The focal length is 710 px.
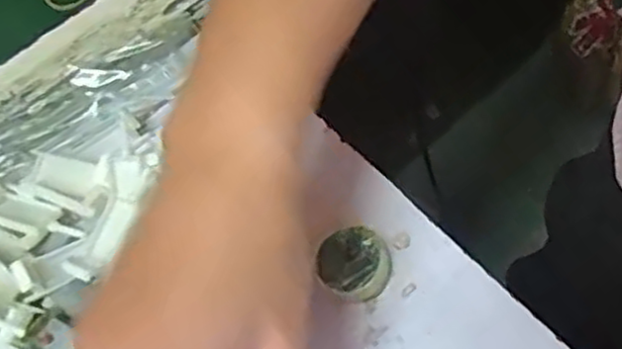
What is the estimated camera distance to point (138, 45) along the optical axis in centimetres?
42.7

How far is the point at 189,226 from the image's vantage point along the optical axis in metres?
0.254

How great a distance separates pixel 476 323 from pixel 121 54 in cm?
24.7

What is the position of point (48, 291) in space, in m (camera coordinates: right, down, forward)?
(-0.117, 0.054, 0.363)

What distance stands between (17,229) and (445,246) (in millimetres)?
204

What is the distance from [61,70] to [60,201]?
8.7 cm

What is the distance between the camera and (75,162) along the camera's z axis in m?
0.398

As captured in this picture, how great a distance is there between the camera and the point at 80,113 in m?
0.418

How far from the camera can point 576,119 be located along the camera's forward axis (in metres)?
1.098

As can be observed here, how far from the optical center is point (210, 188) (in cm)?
26.0

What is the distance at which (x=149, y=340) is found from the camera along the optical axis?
24.3cm

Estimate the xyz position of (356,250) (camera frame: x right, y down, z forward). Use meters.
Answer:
(0.022, 0.036, 0.337)

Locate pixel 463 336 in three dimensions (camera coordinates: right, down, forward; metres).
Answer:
(0.070, 0.074, 0.319)

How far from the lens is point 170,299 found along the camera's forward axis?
0.244 meters

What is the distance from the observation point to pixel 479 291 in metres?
0.327

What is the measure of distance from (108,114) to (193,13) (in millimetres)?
77
